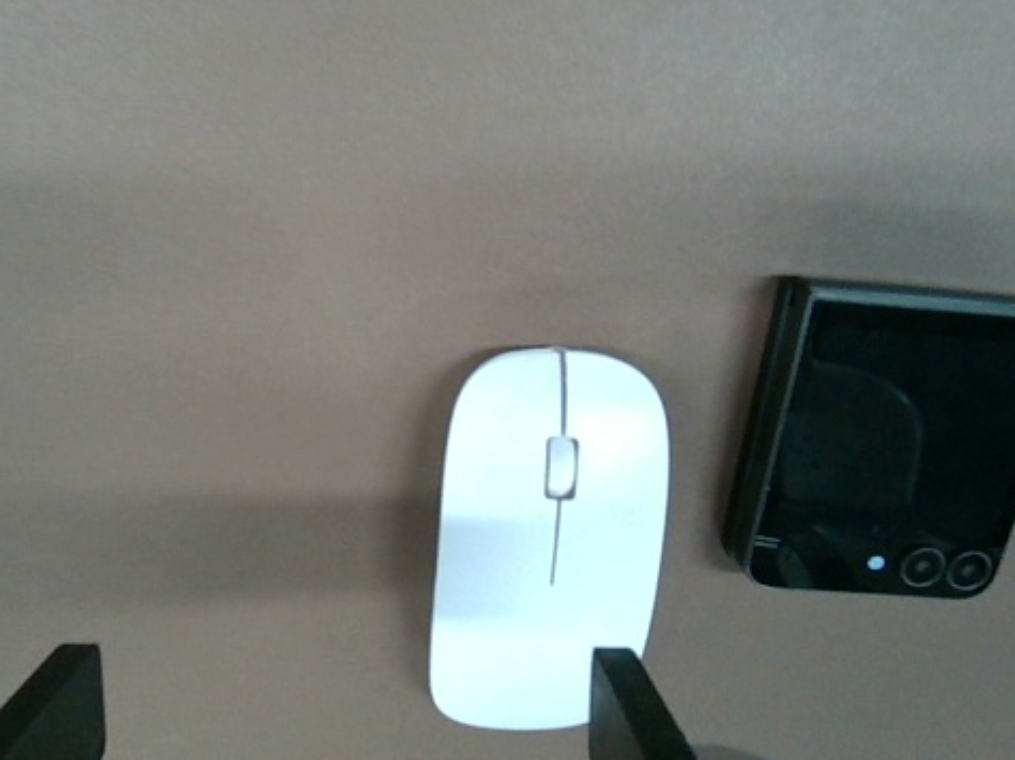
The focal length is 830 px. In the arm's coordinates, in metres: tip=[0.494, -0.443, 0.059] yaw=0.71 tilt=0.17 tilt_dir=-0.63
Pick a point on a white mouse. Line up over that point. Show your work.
White mouse: at (549, 538)
Spot straight below the gripper: (351, 543)
Offset right in the picture ≈ 0.050 m
Offset up in the picture ≈ 0.011 m
Picture right, in the arm's axes = (cos(yaw), sin(yaw)) = (cos(0.71), sin(0.71)) = (0.758, 0.652)
Picture up, in the arm's axes = (-sin(yaw), cos(yaw)) = (-0.652, 0.758)
Move = offset right * picture right + offset up * picture up = 0.050 * (0.758, 0.652) + 0.011 * (-0.652, 0.758) = (0.031, 0.041) m
Goal = tip + move = (0.494, -0.443) + (0.031, 0.041) = (0.525, -0.402) m
Length of the move = sqrt(0.031^2 + 0.041^2) = 0.051 m
Lined up before moving (within 0.02 m)? 0.051 >= 0.02, so no
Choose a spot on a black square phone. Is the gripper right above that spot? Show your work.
Black square phone: at (900, 433)
Spot straight below the gripper: (351, 543)
Offset right in the picture ≈ 0.141 m
Offset up in the picture ≈ 0.033 m
Picture right, in the arm's axes = (cos(yaw), sin(yaw)) = (cos(0.71), sin(0.71)) = (0.758, 0.652)
Picture up, in the arm's axes = (-sin(yaw), cos(yaw)) = (-0.652, 0.758)
Move = offset right * picture right + offset up * picture up = 0.141 * (0.758, 0.652) + 0.033 * (-0.652, 0.758) = (0.085, 0.117) m
Goal = tip + move = (0.494, -0.443) + (0.085, 0.117) = (0.579, -0.326) m
Length of the move = sqrt(0.085^2 + 0.117^2) = 0.145 m
Lined up (within 0.02 m)? 0.145 >= 0.02, so no
